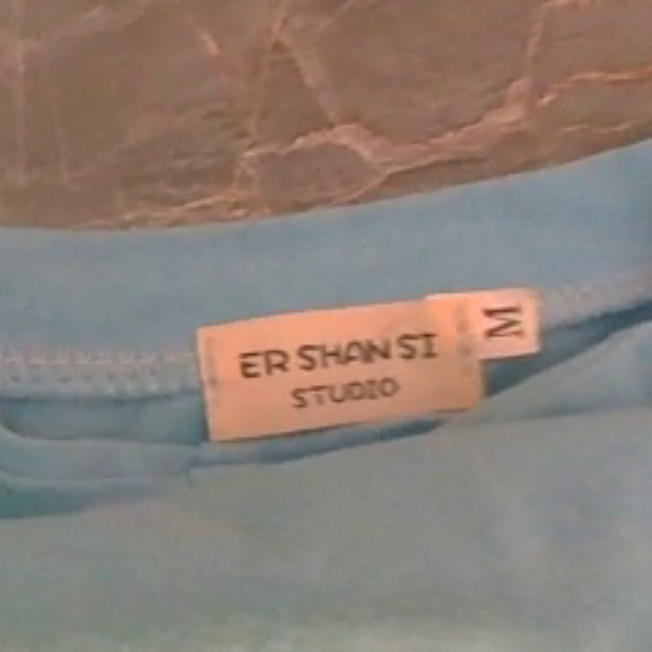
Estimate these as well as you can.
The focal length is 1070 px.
What gripper opening do I need for the white label, in meters? Answer: 0.016 meters
Measure longest side of the white label. I need it in meters. Answer: 0.040 meters
How much distance separates the camera from the collar, in meters? Answer: 0.154 meters
In three-dimensional space, how far apart are the collar at x=294, y=281 and the white label at x=335, y=370, in meters? Answer: 0.014 meters
